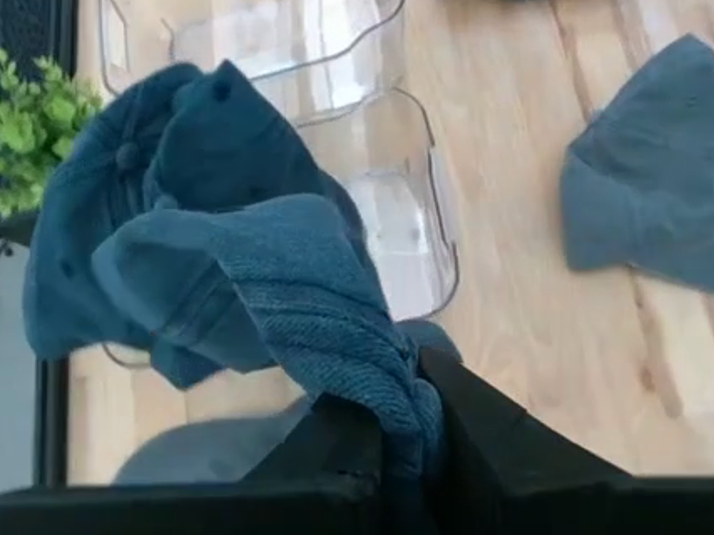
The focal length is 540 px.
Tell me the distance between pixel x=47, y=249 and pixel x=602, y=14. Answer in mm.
490 millimeters
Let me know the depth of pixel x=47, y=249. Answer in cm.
30.8 centimeters
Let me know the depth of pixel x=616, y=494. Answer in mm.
37 millimeters
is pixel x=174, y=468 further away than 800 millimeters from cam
no
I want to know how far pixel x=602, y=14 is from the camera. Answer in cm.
48.9 centimeters
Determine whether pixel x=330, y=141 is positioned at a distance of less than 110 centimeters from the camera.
yes
